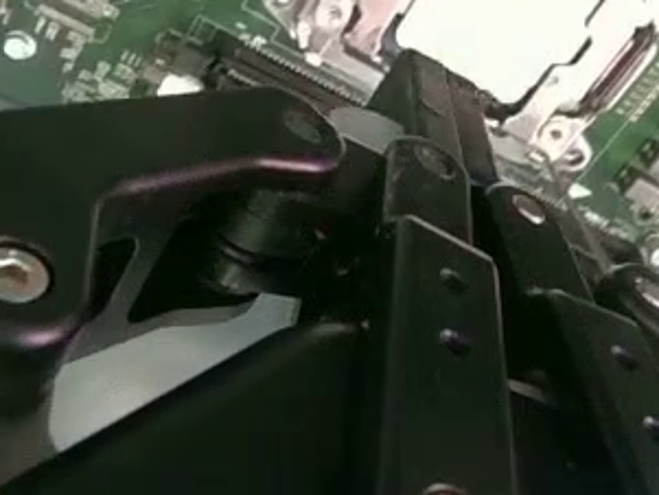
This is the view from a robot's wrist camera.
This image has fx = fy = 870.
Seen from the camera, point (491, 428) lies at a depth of 0.075 metres.
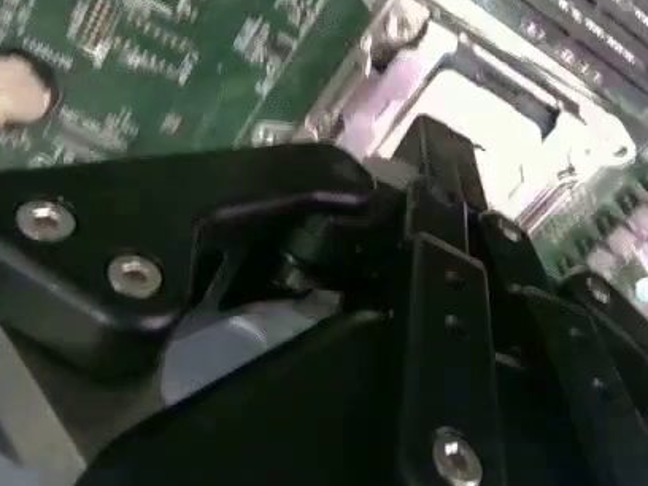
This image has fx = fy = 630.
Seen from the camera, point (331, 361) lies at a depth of 0.079 metres.
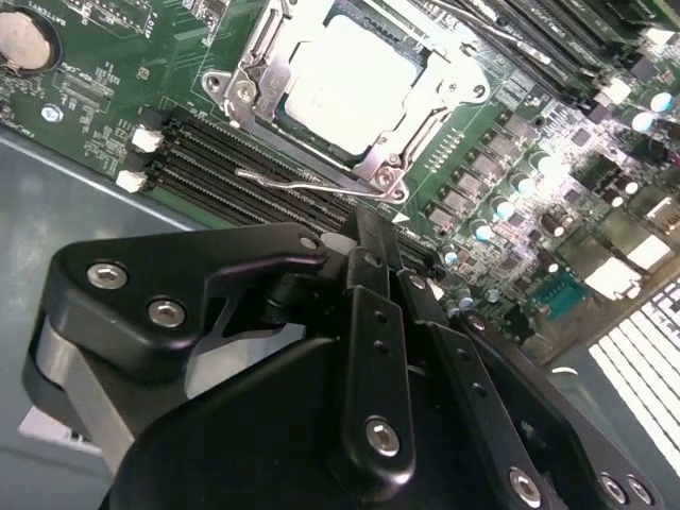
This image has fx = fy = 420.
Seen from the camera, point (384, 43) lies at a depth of 0.160 metres.
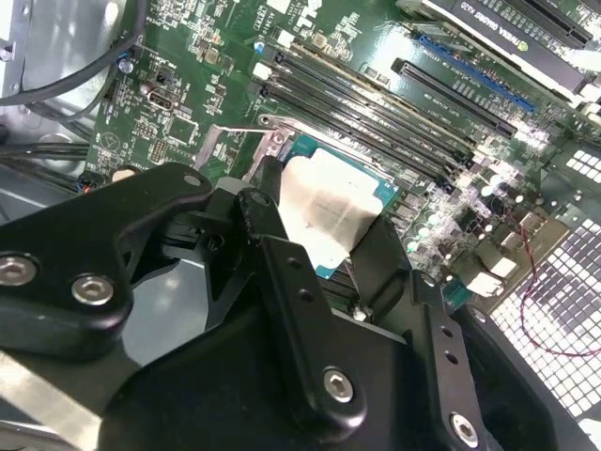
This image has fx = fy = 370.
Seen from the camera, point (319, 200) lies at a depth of 0.143 metres.
